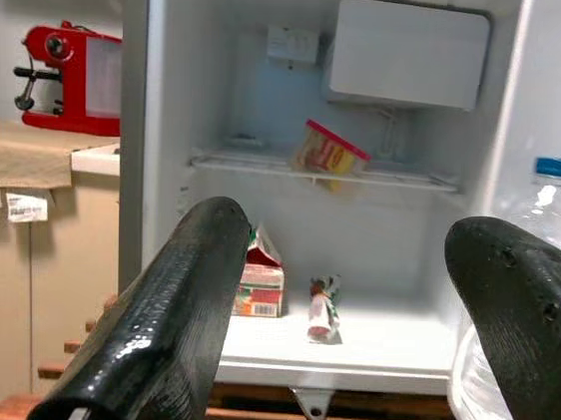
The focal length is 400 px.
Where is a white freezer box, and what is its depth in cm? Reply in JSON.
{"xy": [403, 53], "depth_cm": 44.5}
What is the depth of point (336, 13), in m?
0.474
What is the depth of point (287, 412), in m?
0.420
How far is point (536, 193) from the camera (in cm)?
27.7
